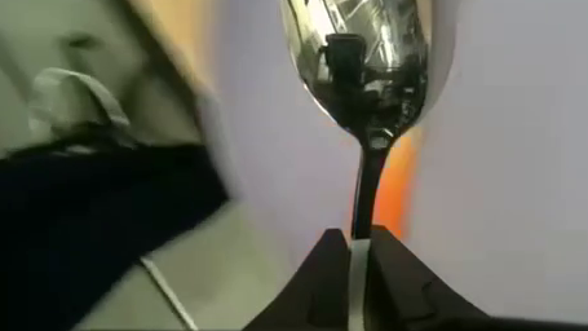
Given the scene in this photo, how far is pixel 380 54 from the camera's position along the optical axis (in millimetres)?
90

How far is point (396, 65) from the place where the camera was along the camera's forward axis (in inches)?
3.57

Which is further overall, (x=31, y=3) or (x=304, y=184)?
(x=31, y=3)

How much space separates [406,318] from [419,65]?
5.5cm

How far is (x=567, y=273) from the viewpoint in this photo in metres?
0.17

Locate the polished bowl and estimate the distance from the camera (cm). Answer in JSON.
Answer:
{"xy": [361, 35], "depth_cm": 9.0}

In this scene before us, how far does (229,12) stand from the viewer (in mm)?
216

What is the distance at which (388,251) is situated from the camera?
0.286ft

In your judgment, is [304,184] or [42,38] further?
[42,38]

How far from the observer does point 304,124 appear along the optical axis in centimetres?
21.5

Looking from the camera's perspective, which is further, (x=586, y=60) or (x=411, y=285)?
(x=586, y=60)

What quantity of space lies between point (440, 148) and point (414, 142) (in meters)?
0.01

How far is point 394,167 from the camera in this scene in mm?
196

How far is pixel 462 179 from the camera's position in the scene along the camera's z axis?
0.597 ft

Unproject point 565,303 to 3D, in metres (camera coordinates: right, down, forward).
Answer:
(0.118, 0.060, 0.176)

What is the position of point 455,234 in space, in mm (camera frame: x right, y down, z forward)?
(75, 32, 192)

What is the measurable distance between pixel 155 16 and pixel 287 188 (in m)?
0.12

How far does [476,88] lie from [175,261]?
70.52 inches
